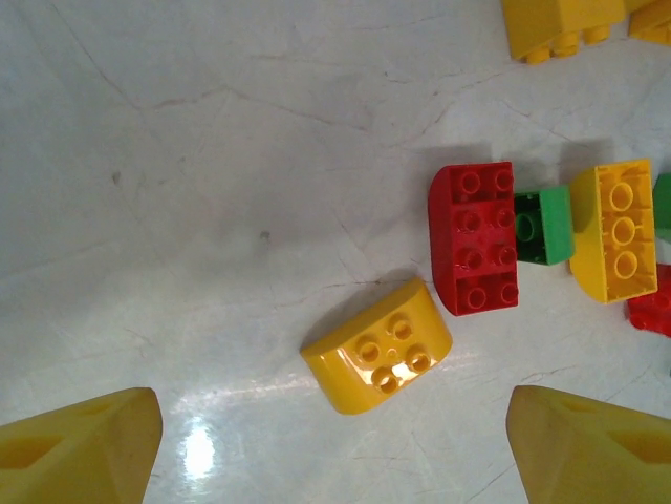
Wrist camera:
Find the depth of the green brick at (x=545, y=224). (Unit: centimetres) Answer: 17 cm
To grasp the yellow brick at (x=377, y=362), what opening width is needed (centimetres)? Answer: 4 cm
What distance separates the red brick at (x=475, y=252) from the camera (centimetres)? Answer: 17 cm
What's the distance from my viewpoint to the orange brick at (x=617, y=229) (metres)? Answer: 0.19 m
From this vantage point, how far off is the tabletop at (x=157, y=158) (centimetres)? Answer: 16 cm
